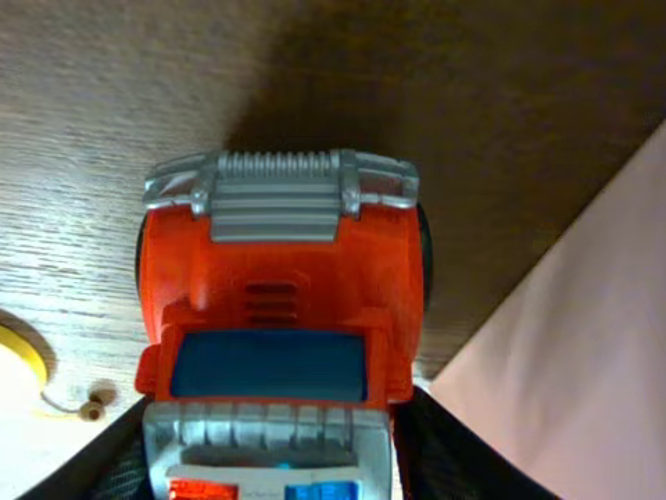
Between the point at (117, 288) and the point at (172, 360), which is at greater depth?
The point at (117, 288).
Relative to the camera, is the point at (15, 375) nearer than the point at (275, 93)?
No.
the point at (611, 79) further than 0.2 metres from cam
No.
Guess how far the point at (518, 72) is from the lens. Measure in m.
0.108 metres.
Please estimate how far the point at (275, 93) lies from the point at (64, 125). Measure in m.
0.059 metres.
